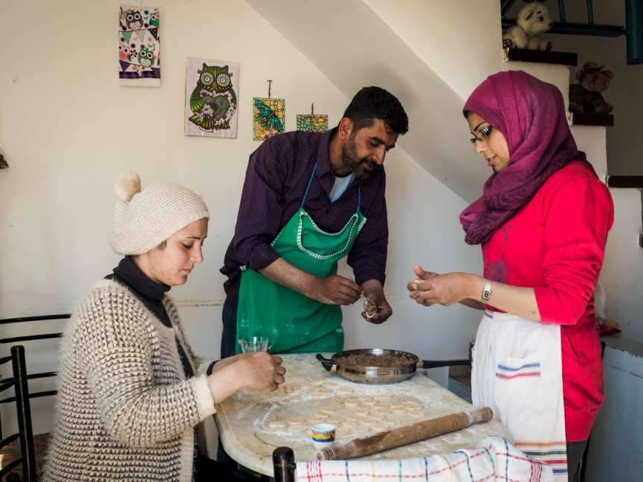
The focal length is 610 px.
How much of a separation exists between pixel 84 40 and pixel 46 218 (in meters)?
0.96

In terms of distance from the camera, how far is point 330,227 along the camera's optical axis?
2.77m

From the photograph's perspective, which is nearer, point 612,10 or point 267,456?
point 267,456

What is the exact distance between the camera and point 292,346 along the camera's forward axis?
2621 mm

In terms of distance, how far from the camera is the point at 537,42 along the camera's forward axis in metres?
2.82

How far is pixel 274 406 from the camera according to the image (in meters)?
1.78

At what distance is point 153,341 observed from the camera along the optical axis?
63.8 inches

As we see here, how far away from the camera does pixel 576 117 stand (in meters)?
2.79

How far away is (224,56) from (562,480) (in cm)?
275

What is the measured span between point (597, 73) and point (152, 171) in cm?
241

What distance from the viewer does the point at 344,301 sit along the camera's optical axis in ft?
8.32

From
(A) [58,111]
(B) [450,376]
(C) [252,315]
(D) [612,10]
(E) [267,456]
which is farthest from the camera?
(D) [612,10]

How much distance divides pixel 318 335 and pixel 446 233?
147cm

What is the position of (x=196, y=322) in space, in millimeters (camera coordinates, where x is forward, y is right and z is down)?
(3438, -705, 459)

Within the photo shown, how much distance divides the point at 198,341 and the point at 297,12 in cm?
187

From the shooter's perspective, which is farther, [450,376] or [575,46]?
[575,46]

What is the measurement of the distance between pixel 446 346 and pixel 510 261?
206cm

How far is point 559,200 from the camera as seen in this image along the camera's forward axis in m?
1.72

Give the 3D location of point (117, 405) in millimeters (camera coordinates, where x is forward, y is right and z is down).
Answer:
(1475, -493, 397)

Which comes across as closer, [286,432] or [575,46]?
[286,432]

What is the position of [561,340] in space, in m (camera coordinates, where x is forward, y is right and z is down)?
(1.76, 0.71, 0.29)

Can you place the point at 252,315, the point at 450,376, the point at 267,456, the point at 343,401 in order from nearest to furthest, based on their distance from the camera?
the point at 267,456 < the point at 343,401 < the point at 252,315 < the point at 450,376

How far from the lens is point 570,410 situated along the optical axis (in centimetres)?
176
